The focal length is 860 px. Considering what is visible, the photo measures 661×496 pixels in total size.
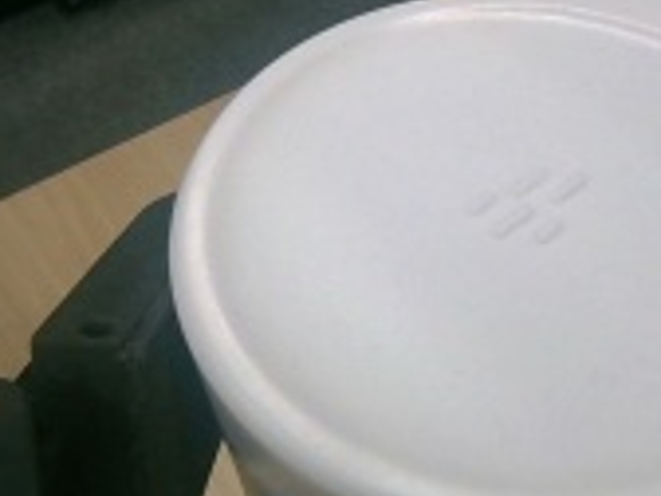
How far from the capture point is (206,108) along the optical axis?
1.885ft

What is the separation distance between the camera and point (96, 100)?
5.176ft

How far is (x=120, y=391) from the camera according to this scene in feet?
0.23

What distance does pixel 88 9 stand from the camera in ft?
5.78

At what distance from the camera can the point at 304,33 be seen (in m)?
1.66

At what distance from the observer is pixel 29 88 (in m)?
1.61

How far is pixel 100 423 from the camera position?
0.07 metres

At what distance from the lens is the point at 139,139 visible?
0.56 metres

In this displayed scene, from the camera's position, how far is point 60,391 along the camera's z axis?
2.85 inches
